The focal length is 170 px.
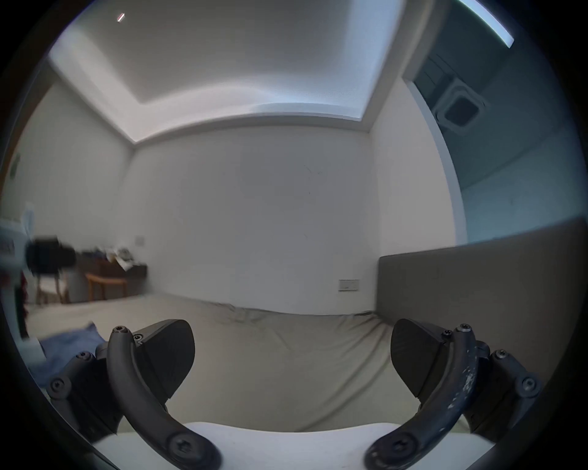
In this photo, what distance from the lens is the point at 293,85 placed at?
4.797ft

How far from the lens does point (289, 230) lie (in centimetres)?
145.8

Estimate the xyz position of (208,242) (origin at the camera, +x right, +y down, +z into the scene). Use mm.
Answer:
(-772, 60, 1447)

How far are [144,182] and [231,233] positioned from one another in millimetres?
1476

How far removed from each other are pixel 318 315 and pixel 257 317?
48.7cm

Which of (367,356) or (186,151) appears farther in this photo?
(186,151)

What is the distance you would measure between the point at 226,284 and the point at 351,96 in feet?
7.674

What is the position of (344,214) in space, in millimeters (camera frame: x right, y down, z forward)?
(438, -179, 1467)

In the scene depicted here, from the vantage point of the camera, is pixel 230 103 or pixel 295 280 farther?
pixel 230 103

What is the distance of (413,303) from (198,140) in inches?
98.89

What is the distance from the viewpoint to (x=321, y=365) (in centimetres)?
57.4

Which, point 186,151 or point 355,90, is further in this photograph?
point 186,151

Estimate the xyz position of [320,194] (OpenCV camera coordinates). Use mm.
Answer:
(231, -367, 1505)

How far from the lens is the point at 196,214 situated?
149.3cm

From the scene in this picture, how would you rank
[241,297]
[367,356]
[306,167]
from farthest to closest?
[306,167] → [241,297] → [367,356]

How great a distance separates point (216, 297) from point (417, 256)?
153.8cm

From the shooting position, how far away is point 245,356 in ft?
1.982

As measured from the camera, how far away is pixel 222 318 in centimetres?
101.0

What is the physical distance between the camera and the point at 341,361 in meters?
0.598

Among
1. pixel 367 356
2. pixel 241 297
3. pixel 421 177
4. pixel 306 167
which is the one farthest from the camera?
pixel 306 167

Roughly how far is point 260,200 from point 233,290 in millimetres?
818

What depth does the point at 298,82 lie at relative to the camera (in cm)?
142.7

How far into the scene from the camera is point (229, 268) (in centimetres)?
140.5
